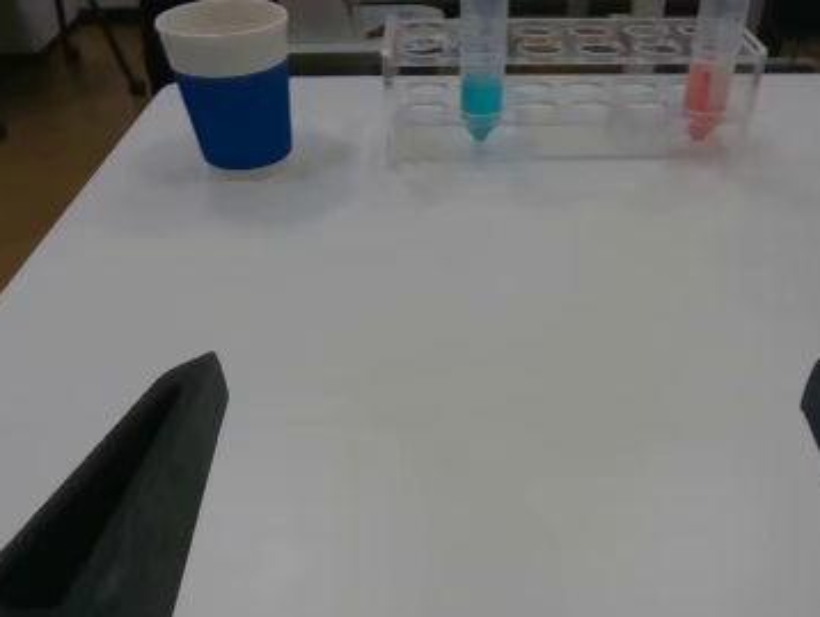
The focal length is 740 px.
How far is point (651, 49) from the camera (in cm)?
48.7
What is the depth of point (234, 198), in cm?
46.2
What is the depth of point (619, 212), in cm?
45.2
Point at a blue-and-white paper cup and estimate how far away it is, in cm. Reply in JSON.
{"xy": [243, 90], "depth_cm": 43.8}
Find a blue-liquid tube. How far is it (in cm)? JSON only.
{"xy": [477, 95], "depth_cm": 46.8}
